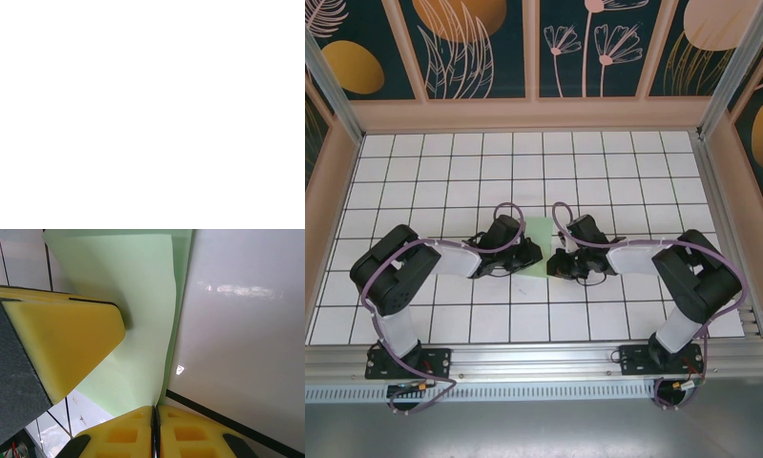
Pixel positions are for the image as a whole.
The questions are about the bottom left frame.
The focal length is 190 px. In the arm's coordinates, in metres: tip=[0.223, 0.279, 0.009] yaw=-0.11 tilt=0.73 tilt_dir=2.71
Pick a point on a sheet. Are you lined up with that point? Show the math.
Sheet: at (143, 324)
Spot straight below the gripper: (158, 413)
Error right in the image ≈ -0.007 m
Error up in the image ≈ 0.045 m
Image right, in the arm's axes = (cos(yaw), sin(yaw)) = (cos(-0.11), sin(-0.11)) = (0.994, -0.110)
Image up, in the arm's axes = (-sin(yaw), cos(yaw)) = (0.110, 0.994)
Move = error right * image right + error up * image up = -0.007 * (0.994, -0.110) + 0.045 * (0.110, 0.994) = (-0.002, 0.045) m
New position = tip + move = (0.223, 0.279) + (-0.002, 0.045) = (0.221, 0.324) m
Length of the move = sqrt((-0.002)^2 + 0.045^2) = 0.045 m
Lined up (within 0.02 m)? 0.045 >= 0.02, so no
